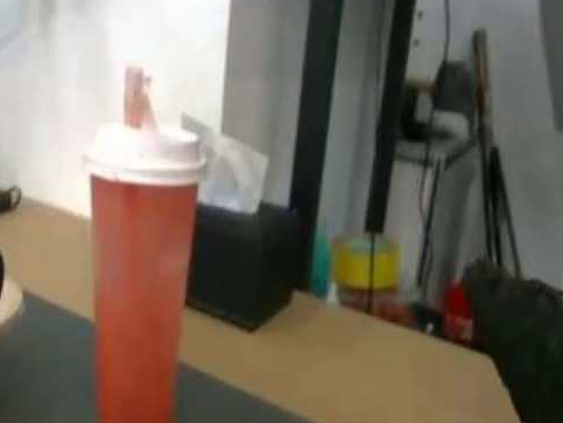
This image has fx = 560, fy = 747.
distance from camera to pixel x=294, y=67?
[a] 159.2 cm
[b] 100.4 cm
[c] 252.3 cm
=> [b] 100.4 cm
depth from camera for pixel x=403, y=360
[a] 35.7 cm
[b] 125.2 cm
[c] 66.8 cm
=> [c] 66.8 cm
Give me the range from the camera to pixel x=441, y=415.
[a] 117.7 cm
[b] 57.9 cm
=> [b] 57.9 cm
